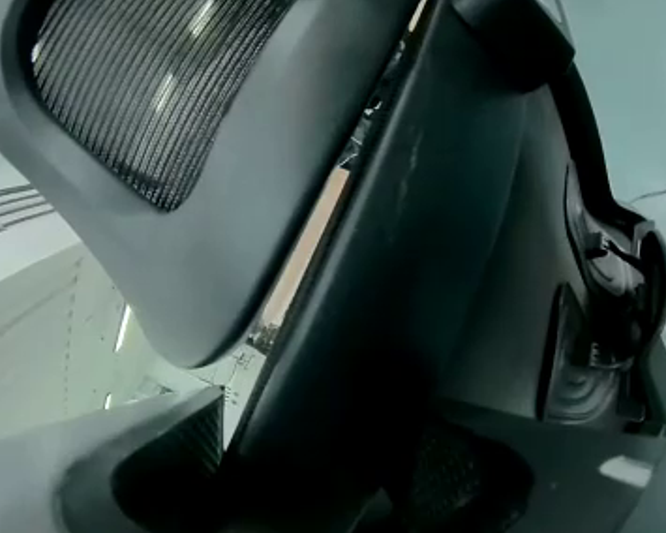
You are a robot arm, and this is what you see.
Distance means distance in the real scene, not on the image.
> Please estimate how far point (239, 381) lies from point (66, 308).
351 cm
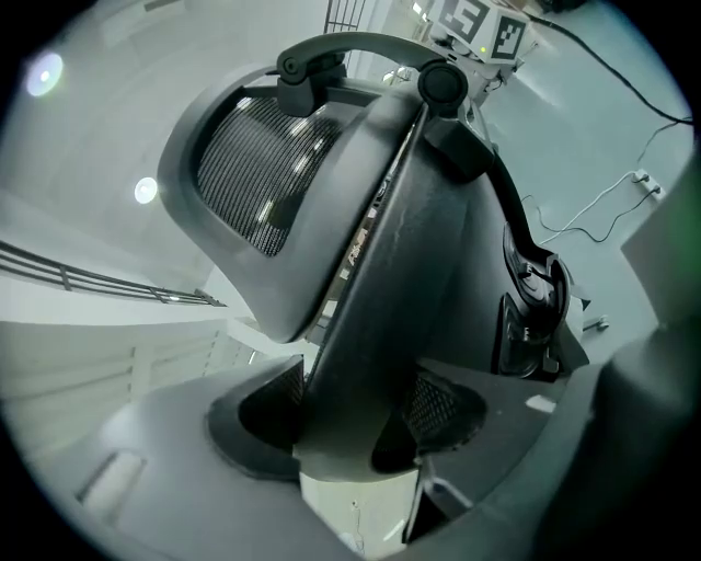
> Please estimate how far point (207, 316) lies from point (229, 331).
53 cm
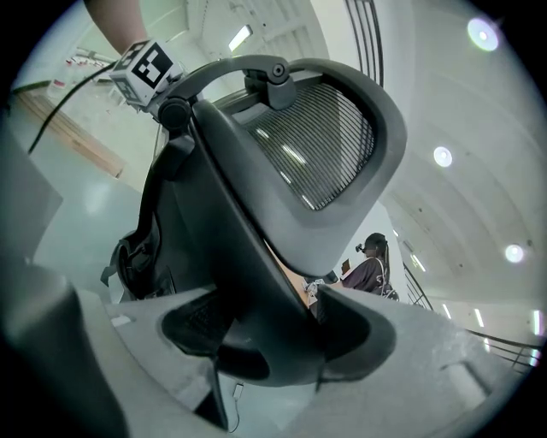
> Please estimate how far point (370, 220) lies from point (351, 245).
96 cm
